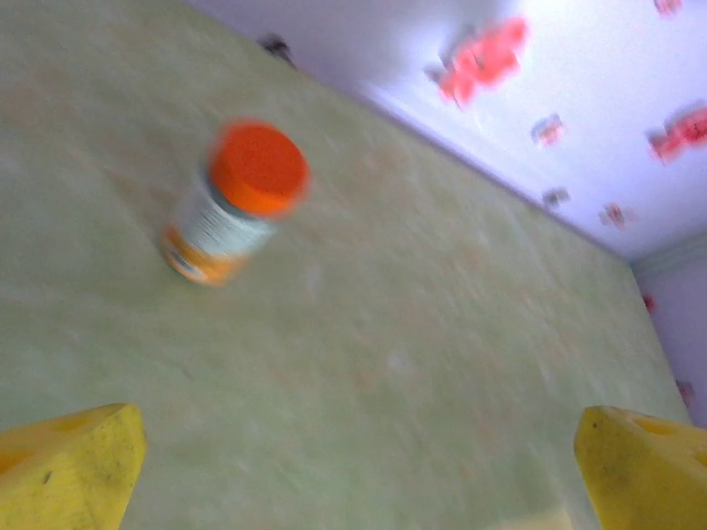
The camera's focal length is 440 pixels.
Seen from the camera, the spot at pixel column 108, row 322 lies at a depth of 252 millimetres.
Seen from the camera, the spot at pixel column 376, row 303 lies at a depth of 388 millimetres.
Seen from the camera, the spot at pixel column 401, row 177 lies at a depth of 501 millimetres.
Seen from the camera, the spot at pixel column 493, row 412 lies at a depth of 419 millimetres.
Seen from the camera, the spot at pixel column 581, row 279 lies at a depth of 680 millimetres.
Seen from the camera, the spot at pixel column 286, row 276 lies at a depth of 343 millimetres.
